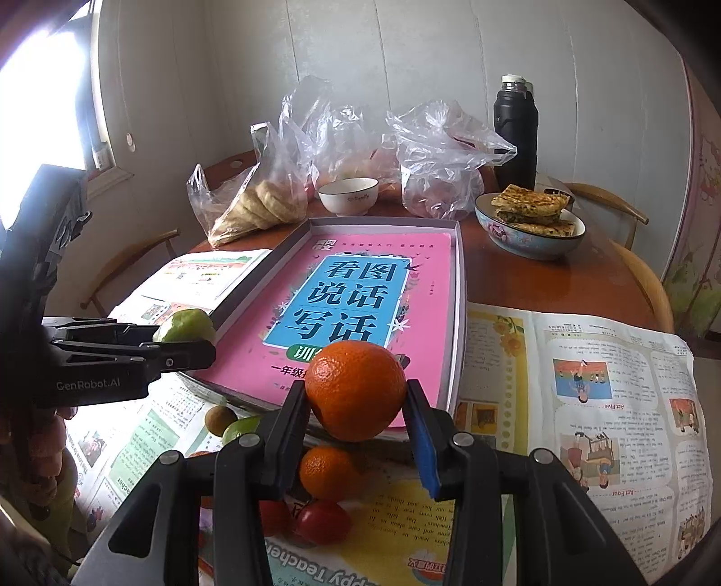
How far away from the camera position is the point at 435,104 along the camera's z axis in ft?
1.235

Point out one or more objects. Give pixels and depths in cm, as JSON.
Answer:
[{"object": "round wooden table", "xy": [540, 280], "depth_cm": 28.6}]

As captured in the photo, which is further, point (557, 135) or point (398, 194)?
point (557, 135)

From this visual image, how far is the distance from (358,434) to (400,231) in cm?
32.3

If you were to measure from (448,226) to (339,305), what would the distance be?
0.191 m

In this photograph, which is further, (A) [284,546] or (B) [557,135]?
(B) [557,135]

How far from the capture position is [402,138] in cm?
41.3

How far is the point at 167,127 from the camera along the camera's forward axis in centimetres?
79.4

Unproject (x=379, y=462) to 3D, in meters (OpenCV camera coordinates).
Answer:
(0.015, 0.095, 0.162)

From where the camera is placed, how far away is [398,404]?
0.342ft

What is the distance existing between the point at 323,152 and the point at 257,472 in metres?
0.537

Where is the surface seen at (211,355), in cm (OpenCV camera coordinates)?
(-9.6, 2.7, 16.3)

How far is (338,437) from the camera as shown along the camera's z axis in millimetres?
105

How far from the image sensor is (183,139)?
0.901 meters

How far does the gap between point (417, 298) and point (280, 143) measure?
0.357 meters

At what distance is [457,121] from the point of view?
37.3cm

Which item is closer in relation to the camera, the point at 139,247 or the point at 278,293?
the point at 278,293

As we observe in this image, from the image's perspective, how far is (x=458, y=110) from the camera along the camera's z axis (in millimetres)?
370
